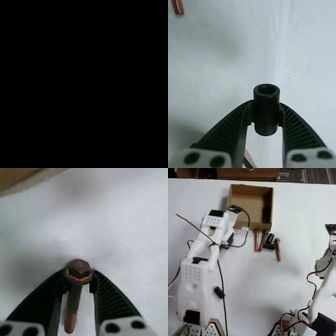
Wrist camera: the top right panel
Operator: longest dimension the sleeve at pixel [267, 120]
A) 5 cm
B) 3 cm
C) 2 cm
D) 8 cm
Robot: A) 5 cm
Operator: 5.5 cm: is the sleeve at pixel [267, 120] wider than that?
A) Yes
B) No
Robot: B) No
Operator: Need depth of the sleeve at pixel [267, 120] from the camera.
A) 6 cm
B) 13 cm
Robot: B) 13 cm
